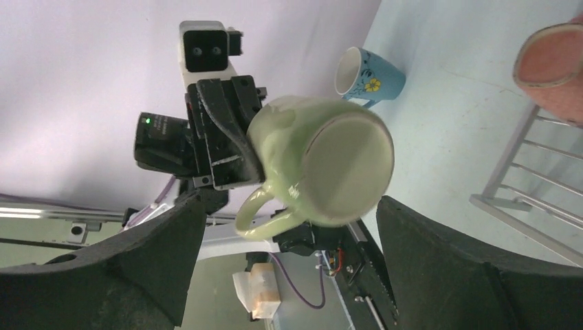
direction to move the dish rack at (521, 204) to reach the blue flowered cup, left or right: left
the pink mug at (547, 75) is the destination; in depth from the camera, the blue flowered cup goes closer
In this shot, the vertical image direction of the dish rack at (521, 204) with respect to the pink mug at (547, 75) is down.
Vertical direction of the pink mug at (547, 75) from the green mug at (320, 139) in the frame: up
